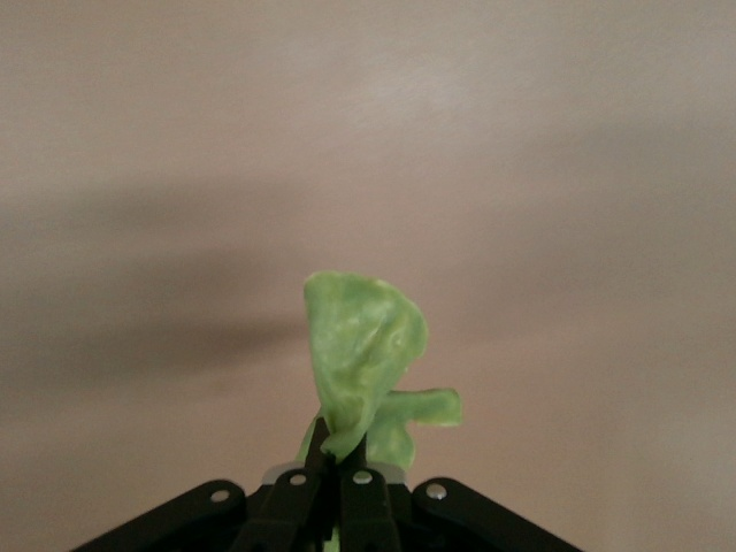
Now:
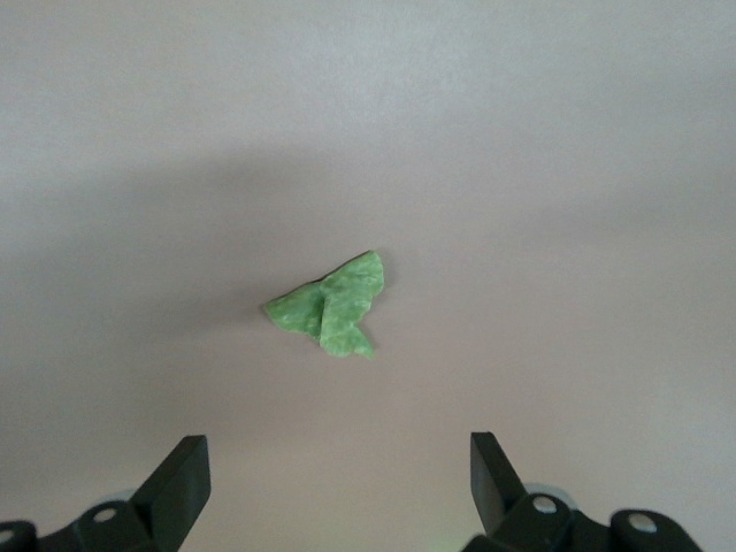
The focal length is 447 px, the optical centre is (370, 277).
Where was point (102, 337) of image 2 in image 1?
[203, 341]
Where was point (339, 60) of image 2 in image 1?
[526, 18]
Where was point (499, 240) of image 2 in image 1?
[656, 237]
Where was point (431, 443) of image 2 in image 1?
[556, 469]
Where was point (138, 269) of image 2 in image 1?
[261, 255]
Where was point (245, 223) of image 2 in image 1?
[396, 204]
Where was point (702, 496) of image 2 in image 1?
out of view
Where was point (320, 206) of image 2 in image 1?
[481, 188]
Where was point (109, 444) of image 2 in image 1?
[191, 479]
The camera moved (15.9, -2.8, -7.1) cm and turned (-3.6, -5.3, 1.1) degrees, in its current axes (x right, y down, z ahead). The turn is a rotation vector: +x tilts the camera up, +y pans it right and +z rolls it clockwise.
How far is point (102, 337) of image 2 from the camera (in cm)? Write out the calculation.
Same point in image 1: (203, 341)
Lens distortion: small
With the camera's turn undone = (203, 341) rotated by (3.6, 5.3, -1.1) degrees = (251, 314)
Disparity in x = 251 − 102 = 149 px
Pixels from centre = 251 − 370 = -119 px
Depth = (focal length × move right − pixels from centre × move ahead) / disparity = (447 × 15.9 − (-119) × (-7.1)) / 149 = (7107.3 − 844.9) / 149 = 6262.4 / 149 = 42.0 cm
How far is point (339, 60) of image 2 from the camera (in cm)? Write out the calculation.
Same point in image 1: (526, 18)
Lens distortion: small
With the camera's turn undone = (526, 18) rotated by (3.6, 5.3, -1.1) degrees = (576, -36)
Disparity in x = 576 − 339 = 237 px
Pixels from centre = 576 − 370 = 206 px
Depth = (focal length × move right − pixels from centre × move ahead) / disparity = (447 × 15.9 − 206 × (-7.1)) / 237 = (7107.3 − (-1462.6)) / 237 = 8569.9 / 237 = 36.2 cm
